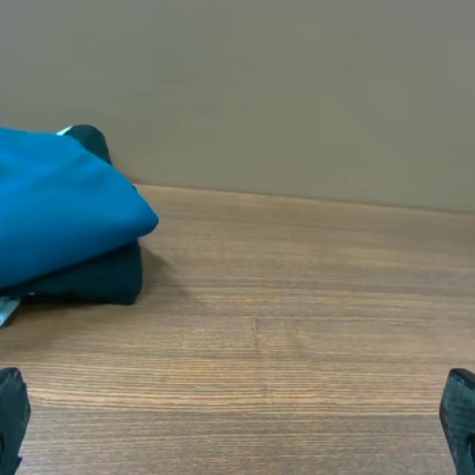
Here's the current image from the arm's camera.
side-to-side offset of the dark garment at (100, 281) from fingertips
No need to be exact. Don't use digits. left: eleven centimetres
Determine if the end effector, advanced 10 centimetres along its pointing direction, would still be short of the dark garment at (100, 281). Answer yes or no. yes
